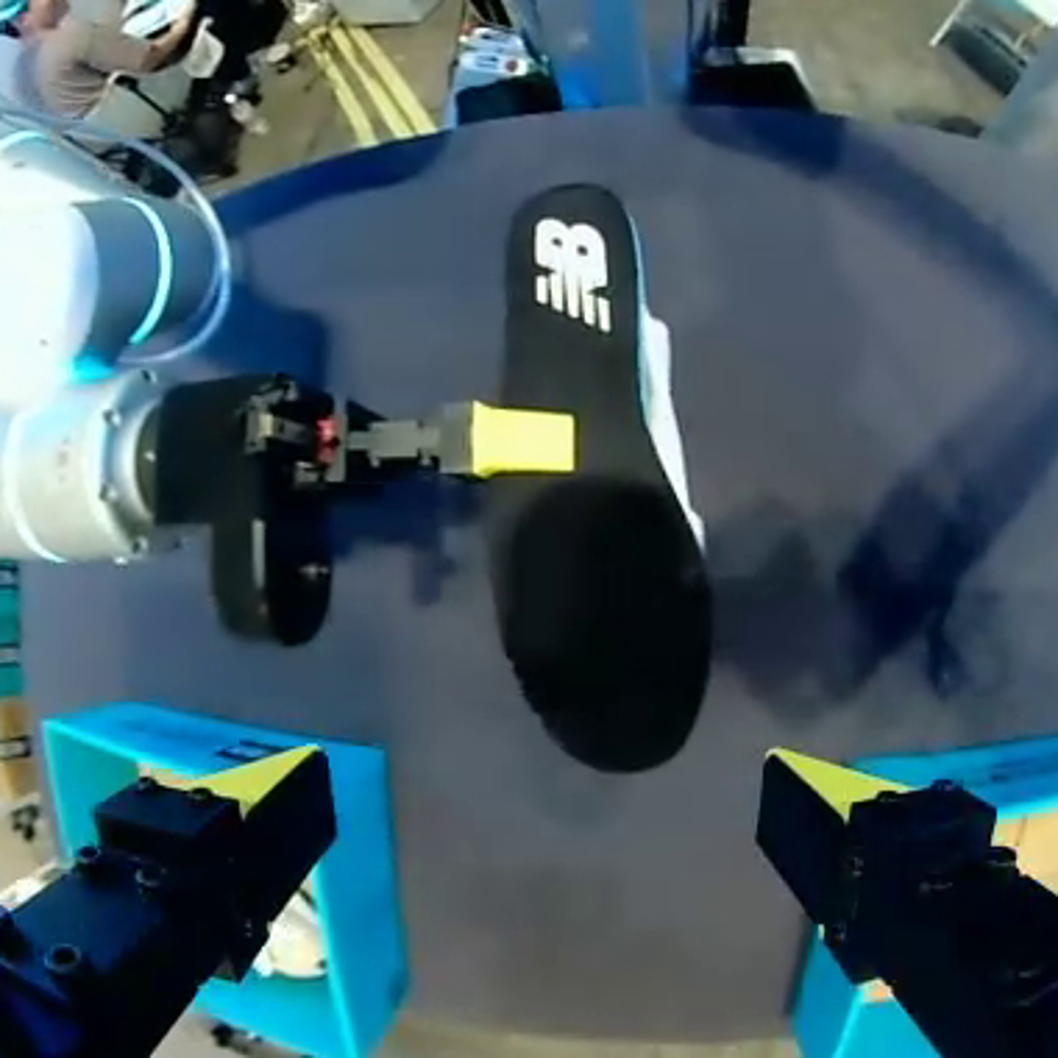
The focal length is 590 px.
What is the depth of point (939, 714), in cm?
41.6
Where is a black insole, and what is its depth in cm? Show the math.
Location: (597, 572)
Edges: (487, 497), (660, 468)
Apparent span = √((660 − 487)² + (497 − 468)²) = 175 px
Physical span ≈ 6.9 cm
Distance = focal length × physical span ÷ apparent span = 590 × 6.9 ÷ 175 = 23.3 cm
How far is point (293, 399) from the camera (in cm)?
19.0
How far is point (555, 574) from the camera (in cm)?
23.2
